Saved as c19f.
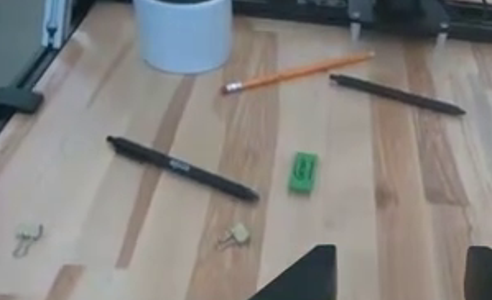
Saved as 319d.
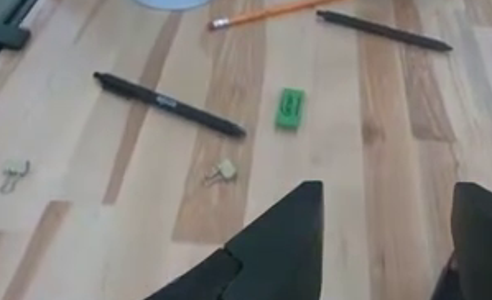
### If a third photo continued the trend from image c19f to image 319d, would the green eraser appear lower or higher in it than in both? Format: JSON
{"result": "higher"}

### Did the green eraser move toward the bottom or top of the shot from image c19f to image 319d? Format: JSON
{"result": "top"}

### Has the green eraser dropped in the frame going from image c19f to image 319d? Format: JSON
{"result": "no"}

